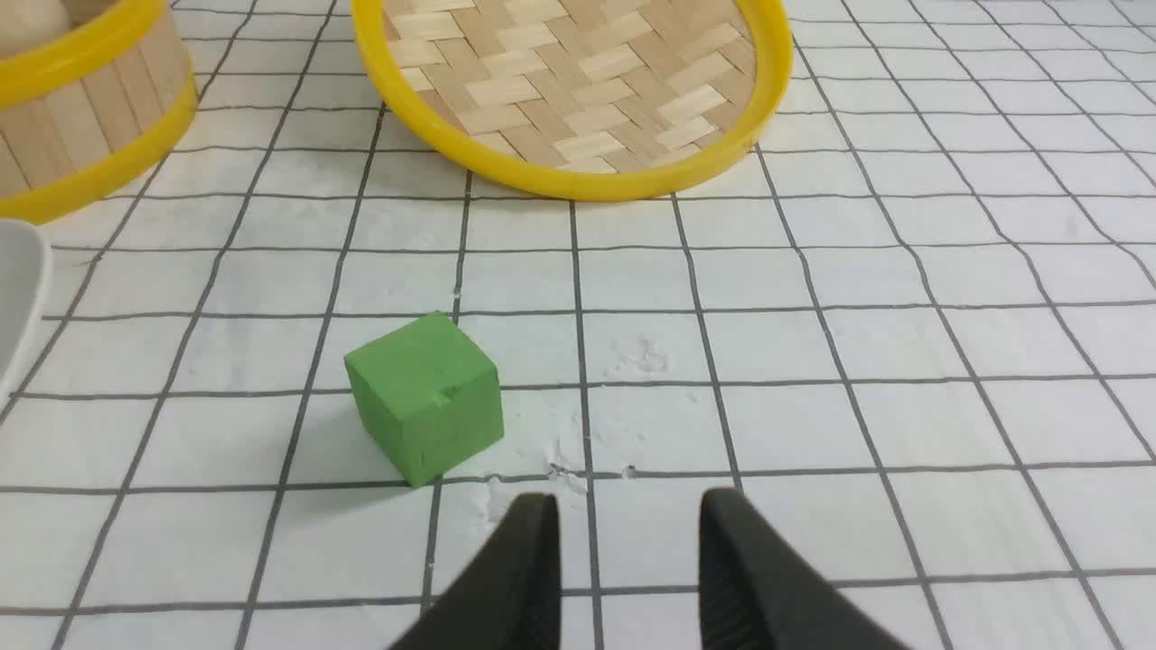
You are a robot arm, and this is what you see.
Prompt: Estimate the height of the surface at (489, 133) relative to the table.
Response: 1.7 centimeters.

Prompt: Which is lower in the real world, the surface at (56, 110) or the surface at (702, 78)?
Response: The surface at (702, 78).

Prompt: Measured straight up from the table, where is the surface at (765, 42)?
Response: 3.0 centimeters.

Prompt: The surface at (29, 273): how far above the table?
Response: 2.1 centimeters.

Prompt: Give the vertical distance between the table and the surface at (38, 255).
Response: 2.6 centimeters.

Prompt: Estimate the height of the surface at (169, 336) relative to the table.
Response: 0.0 centimeters.

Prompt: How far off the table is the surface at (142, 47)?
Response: 4.8 centimeters.

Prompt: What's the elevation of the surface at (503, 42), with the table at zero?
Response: 3.0 centimeters.

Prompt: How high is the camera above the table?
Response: 21.1 centimeters.

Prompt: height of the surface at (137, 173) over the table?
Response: 0.0 centimeters.

